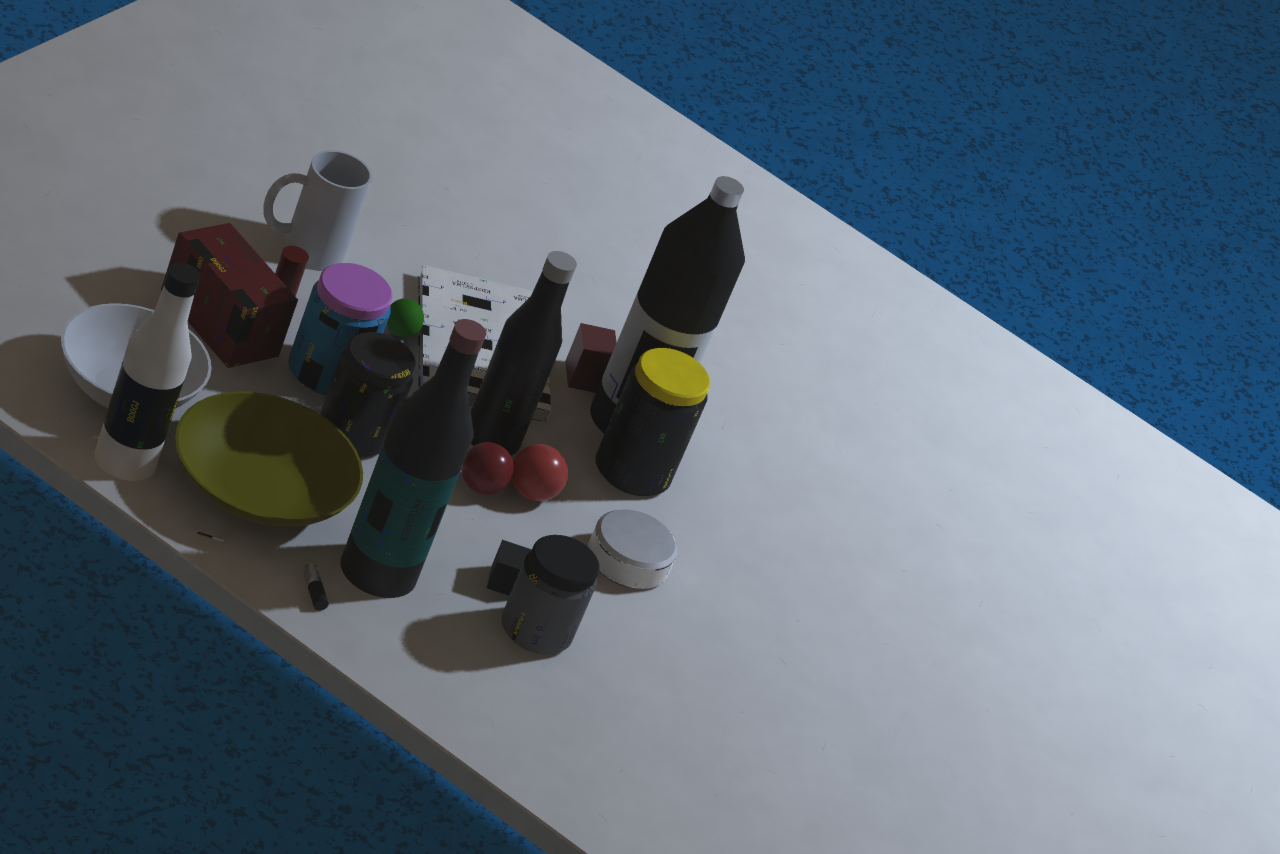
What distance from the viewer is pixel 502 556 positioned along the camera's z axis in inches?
136.61

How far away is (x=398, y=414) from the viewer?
3.328 metres

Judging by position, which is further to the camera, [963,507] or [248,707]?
[248,707]

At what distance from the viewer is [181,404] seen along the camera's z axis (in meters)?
3.487

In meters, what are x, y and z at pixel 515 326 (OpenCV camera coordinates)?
(-0.123, -0.099, 3.563)

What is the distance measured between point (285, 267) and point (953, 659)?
78.4 centimetres

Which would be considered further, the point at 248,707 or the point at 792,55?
the point at 792,55

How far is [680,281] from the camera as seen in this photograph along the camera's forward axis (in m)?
3.603

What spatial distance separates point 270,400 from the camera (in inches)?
139.12

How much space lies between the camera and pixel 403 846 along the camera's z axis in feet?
14.562

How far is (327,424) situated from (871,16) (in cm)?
304.2

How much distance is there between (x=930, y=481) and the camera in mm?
3853

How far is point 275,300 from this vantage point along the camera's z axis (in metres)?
3.592

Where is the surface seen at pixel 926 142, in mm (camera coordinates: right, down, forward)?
(485, -482, 6128)

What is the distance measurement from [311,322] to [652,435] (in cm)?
35.7

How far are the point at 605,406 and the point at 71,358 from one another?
559mm

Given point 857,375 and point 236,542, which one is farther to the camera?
point 857,375
